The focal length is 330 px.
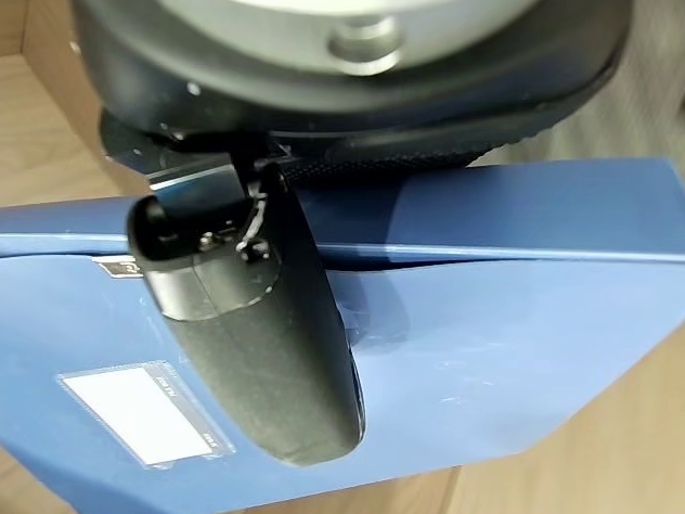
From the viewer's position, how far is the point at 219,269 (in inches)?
2.04

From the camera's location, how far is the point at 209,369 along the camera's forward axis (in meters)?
0.061

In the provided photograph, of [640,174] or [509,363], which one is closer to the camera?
[640,174]

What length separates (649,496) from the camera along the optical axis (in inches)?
14.36

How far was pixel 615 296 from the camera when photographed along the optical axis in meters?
0.093

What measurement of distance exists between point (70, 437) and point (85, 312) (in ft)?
0.340

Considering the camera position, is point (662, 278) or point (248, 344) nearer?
point (248, 344)

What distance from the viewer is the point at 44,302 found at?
11.1 centimetres

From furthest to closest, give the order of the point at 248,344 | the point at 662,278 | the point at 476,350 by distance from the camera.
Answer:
the point at 476,350 → the point at 662,278 → the point at 248,344

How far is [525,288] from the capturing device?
94 millimetres

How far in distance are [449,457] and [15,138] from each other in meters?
0.603

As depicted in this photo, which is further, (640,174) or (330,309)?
(640,174)

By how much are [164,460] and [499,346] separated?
189mm

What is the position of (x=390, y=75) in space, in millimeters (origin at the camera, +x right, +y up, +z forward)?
(6, 24, 45)

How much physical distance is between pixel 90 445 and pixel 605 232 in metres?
0.243

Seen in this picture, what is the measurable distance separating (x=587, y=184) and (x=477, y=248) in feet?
0.131

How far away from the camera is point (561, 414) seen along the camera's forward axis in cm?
14.7

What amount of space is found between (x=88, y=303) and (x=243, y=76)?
0.345 feet

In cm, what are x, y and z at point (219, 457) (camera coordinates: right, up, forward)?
(-6.9, -11.3, 18.2)

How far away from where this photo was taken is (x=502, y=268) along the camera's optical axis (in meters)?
0.089

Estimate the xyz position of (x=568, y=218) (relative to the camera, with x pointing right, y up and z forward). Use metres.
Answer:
(0.061, 0.010, 0.089)

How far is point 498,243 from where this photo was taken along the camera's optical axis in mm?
87

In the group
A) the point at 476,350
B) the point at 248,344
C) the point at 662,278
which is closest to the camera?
the point at 248,344
